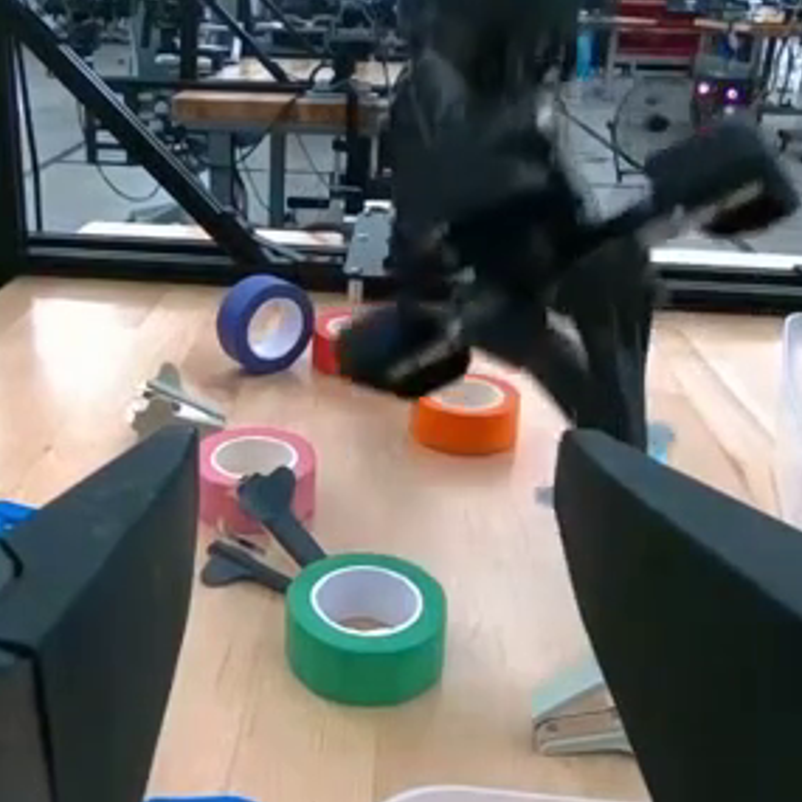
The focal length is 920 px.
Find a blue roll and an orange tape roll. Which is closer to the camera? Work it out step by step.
Blue roll: at (246, 316), depth: about 58.9 cm
Orange tape roll: at (465, 417), depth: about 49.7 cm
Comparison: 49.7 < 58.9
Answer: orange tape roll
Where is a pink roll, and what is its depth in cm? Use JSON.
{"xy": [246, 448], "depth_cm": 46.1}
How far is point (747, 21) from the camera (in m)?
4.30
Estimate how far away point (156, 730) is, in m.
0.09
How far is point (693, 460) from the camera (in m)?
0.51
